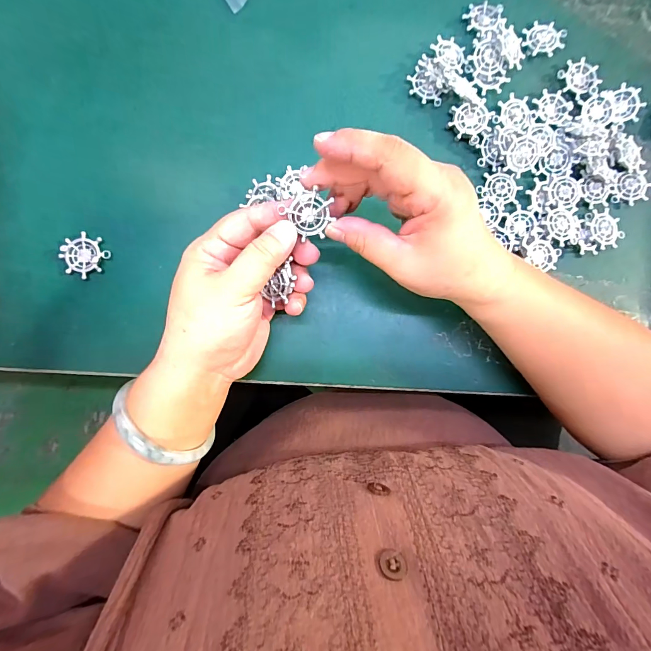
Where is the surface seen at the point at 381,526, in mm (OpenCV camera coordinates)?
(27, 99, 173)

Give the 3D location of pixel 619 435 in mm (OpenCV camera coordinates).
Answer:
(187, 70, 225)

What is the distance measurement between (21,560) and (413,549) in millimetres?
208

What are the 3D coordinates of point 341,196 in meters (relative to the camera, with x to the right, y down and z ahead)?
(0.010, -0.081, 0.223)

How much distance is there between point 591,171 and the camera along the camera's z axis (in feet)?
0.890

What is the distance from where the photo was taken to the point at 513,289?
0.213 metres

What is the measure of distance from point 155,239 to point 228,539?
0.217m

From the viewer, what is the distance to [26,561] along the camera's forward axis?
0.622 feet

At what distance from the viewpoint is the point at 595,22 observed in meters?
0.288

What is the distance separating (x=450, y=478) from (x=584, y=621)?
0.244 ft

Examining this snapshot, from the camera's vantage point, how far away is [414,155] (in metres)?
0.175

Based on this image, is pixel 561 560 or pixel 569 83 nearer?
pixel 561 560

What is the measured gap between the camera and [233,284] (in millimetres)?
195

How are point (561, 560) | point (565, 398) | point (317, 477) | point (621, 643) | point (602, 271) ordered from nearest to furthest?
point (621, 643)
point (561, 560)
point (317, 477)
point (565, 398)
point (602, 271)

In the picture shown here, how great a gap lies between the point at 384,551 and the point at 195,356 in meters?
0.138

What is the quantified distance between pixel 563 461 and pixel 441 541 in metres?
0.118

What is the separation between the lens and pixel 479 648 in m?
0.139

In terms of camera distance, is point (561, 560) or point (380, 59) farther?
point (380, 59)

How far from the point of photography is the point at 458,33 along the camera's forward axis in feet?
0.930

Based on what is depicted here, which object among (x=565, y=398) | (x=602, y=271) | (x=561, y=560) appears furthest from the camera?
(x=602, y=271)

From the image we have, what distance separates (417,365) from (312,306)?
95mm

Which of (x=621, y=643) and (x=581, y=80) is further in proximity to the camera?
(x=581, y=80)

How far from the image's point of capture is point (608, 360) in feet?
0.700
